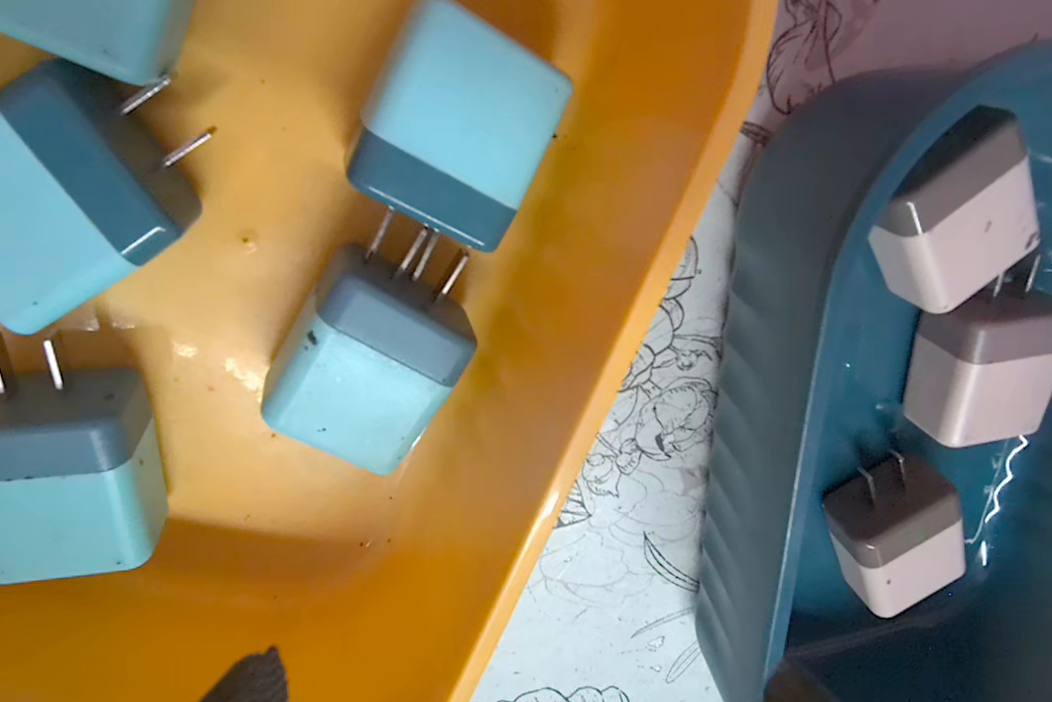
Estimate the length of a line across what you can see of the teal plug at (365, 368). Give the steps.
Real size: about 5.3 cm
Opposite edges: (320, 448), (426, 264)
Size in pixels = sqrt((426 - 320)^2 + (448 - 264)^2) = 212 px
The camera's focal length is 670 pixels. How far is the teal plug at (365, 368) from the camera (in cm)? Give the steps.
Depth = focal length * real size / size in pixels = 670 * 5.3 / 212 = 16.8 cm
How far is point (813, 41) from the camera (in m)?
0.196
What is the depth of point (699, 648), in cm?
28.3
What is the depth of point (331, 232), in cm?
18.4
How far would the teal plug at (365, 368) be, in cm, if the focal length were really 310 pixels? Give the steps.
Depth = focal length * real size / size in pixels = 310 * 5.3 / 212 = 7.8 cm
